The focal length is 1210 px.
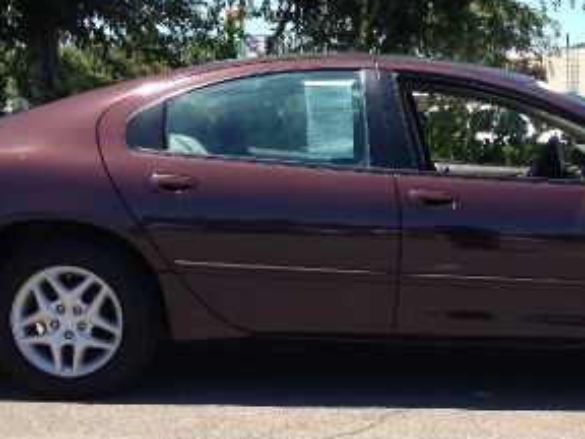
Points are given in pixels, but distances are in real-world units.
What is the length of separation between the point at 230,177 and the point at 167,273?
19.8 inches

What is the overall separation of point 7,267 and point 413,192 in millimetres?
1826

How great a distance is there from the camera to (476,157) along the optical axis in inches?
367

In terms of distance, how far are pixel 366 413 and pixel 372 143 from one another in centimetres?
121

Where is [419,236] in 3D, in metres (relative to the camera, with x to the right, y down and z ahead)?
(0.55, 0.07, 5.25)

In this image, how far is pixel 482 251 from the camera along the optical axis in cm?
523

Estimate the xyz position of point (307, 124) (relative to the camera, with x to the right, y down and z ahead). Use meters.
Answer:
(0.07, -0.42, 5.51)

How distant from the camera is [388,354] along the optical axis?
252 inches

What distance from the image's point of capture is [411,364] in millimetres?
6194

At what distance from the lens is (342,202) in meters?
5.31

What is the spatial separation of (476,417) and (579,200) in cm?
107

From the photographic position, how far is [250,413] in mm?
5313

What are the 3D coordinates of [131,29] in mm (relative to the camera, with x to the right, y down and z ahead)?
(-1316, -1556, 10293)

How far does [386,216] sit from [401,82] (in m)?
0.68

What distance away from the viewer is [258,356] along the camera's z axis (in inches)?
252

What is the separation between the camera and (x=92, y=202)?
5384mm

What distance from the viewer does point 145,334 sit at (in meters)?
5.43

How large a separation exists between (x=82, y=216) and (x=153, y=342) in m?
0.64
